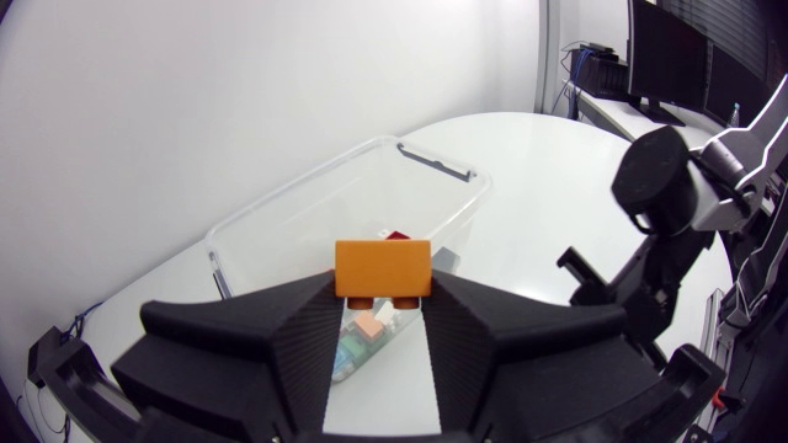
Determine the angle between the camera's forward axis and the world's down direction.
Approx. 47°.

